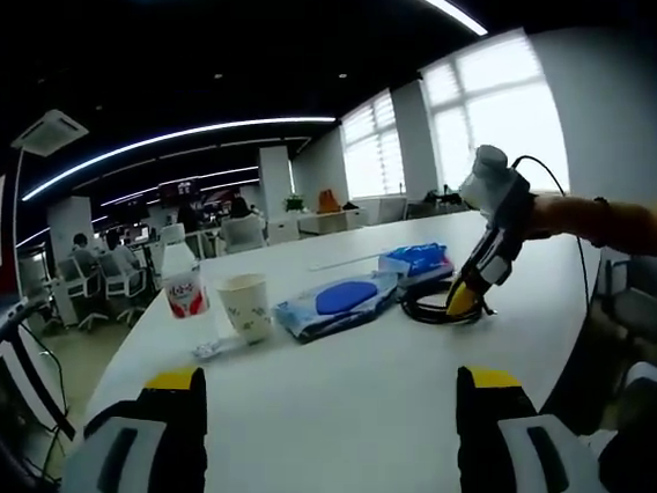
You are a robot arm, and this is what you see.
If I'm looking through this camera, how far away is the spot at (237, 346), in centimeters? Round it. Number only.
30
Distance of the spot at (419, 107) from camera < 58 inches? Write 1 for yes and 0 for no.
0
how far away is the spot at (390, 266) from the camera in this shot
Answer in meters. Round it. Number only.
0.48
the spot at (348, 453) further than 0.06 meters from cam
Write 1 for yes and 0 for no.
1
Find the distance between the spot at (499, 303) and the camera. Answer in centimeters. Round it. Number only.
30
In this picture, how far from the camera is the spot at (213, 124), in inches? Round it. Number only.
150
